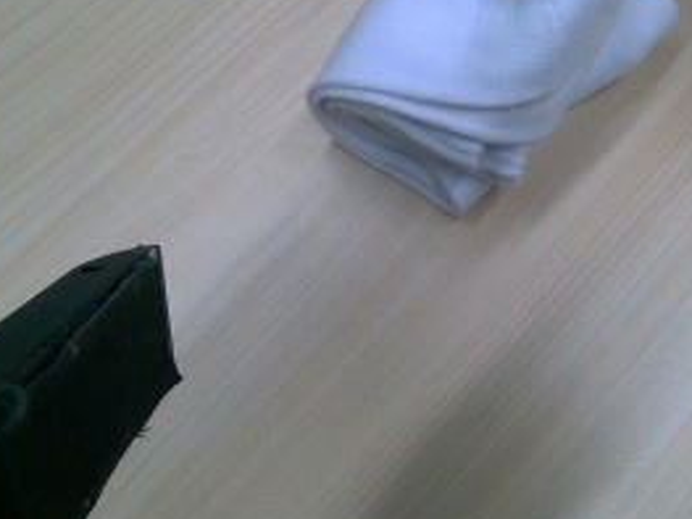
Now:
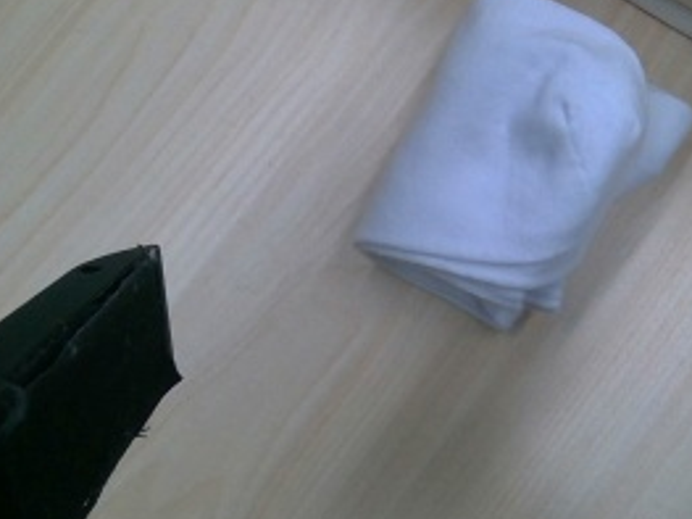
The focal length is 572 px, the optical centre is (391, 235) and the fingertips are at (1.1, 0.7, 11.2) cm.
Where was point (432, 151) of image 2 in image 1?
out of view
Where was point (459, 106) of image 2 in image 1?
out of view
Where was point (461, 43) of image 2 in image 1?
out of view
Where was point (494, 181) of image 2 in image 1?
[460, 26]
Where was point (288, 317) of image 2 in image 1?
[231, 189]
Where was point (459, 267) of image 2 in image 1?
[413, 109]
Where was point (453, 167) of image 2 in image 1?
[420, 9]
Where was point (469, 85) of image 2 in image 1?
out of view
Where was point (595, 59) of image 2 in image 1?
out of view
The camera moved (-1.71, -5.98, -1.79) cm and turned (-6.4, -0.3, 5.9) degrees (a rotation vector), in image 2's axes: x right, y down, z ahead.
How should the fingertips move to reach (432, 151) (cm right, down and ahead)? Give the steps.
In image 1: out of view, so can't triangulate
Depth by eye ~ 16.9 cm
Right of the camera = (x - centre x) * depth / focal length = (432 - 391) * 16.9 / 572 = 1.2 cm
Down from the camera = (y - centre y) * depth / focal length = (151 - 235) * 16.9 / 572 = -2.5 cm
Offset = (right, down, depth) - fingertips = (1.2, -2.5, 16.9) - (1.1, 0.7, 11.2) = (0.1, -3.2, 5.7) cm
Between the fingers? no
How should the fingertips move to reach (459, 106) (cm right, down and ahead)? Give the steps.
In image 1: out of view, so can't triangulate
Depth by eye ~ 16.8 cm
Right of the camera = (x - centre x) * depth / focal length = (459 - 391) * 16.8 / 572 = 2.0 cm
Down from the camera = (y - centre y) * depth / focal length = (106 - 235) * 16.8 / 572 = -3.8 cm
Offset = (right, down, depth) - fingertips = (2.0, -3.8, 16.8) - (1.1, 0.7, 11.2) = (0.9, -4.5, 5.6) cm
Between the fingers? no
